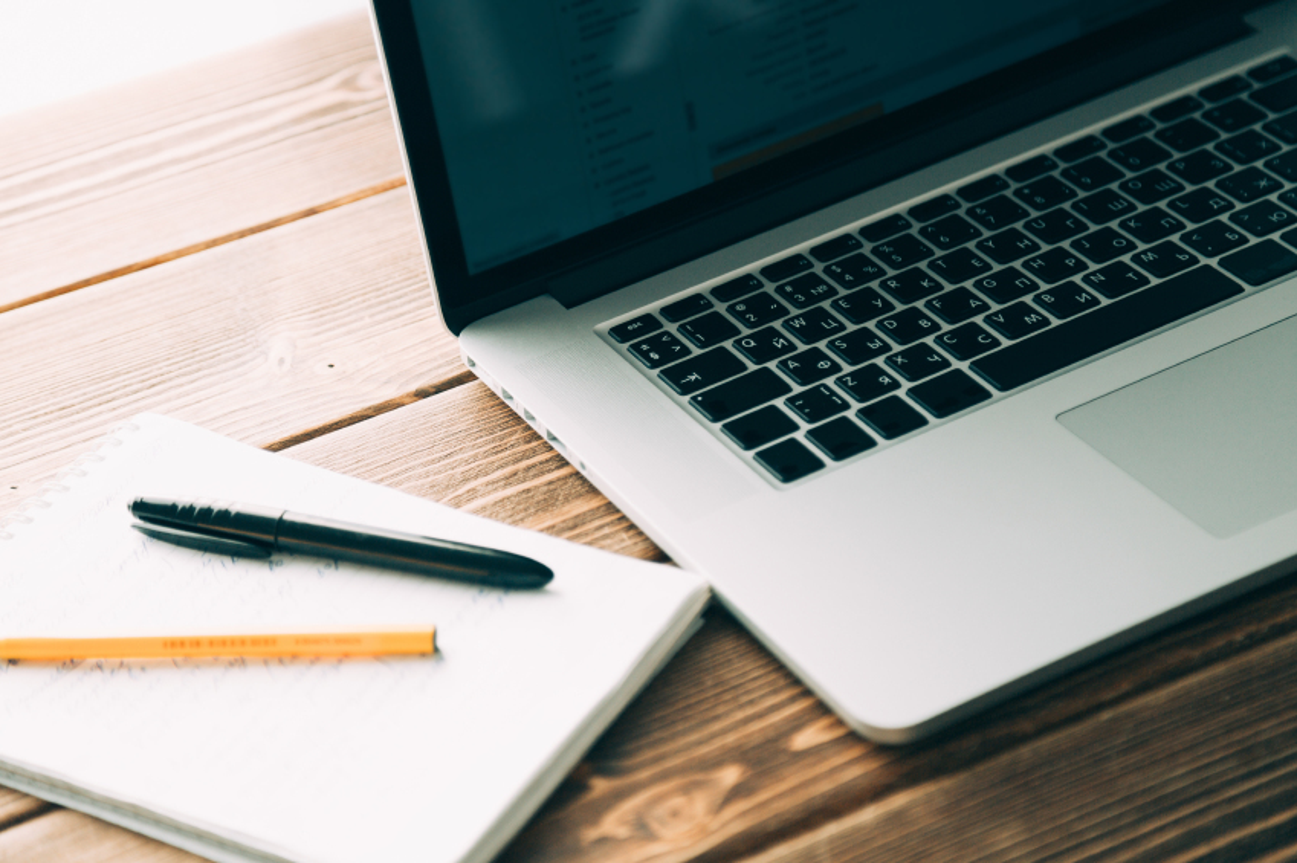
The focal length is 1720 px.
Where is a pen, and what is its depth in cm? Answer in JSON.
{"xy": [326, 541], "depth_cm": 51.5}
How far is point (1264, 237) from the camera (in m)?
0.604
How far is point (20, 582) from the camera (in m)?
0.524
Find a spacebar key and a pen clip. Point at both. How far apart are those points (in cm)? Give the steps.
Spacebar key: pixel (1106, 329), depth ≈ 57.2 cm
Pen clip: pixel (202, 539), depth ≈ 52.7 cm
Difference in the image plane ≈ 29.8 cm
Depth difference = 57.2 − 52.7 = 4.5 cm
Distance = √(difference in the image plane² + depth difference²) = √(29.8² + 4.5²) = 30.1 cm
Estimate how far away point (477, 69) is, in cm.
55.9
